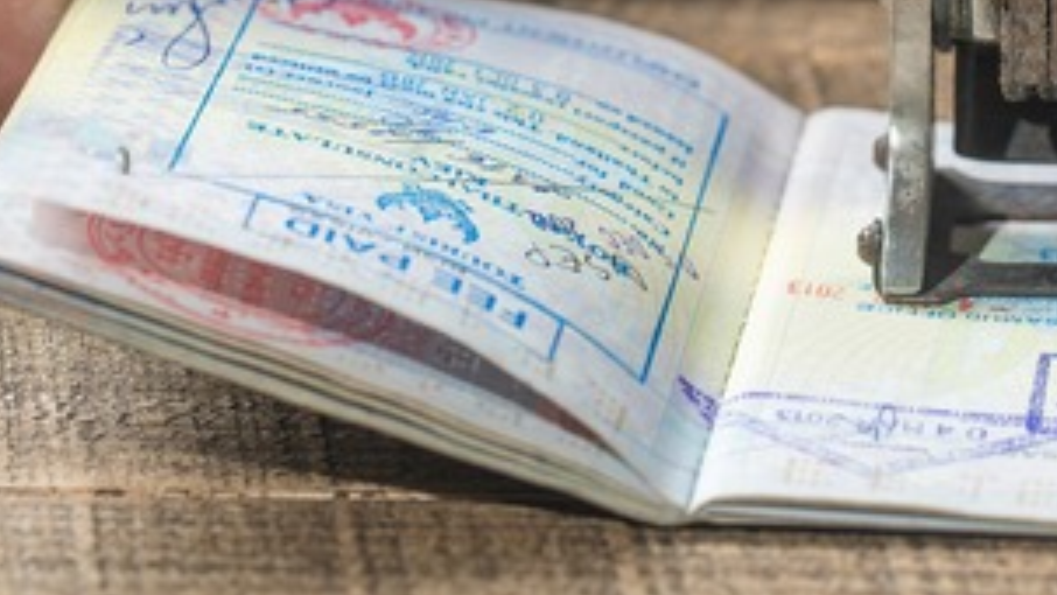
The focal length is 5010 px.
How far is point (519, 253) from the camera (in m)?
0.553
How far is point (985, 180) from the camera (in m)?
0.589
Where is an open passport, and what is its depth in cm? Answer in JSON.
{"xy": [698, 285], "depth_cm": 57.0}
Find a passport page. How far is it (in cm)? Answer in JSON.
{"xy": [390, 208], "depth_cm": 55.4}
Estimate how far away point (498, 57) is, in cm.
59.9
